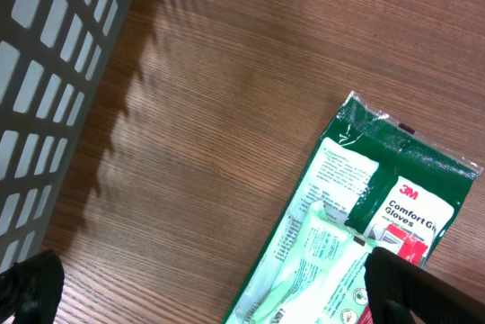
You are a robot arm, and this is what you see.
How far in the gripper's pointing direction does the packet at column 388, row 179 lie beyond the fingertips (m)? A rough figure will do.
0.15 meters or so.
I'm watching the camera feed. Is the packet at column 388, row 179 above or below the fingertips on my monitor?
In the photo, the packet at column 388, row 179 is above the fingertips.
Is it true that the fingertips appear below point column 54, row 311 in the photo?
No.
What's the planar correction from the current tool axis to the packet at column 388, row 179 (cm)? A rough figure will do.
Shift 15 centimeters right and 5 centimeters down.
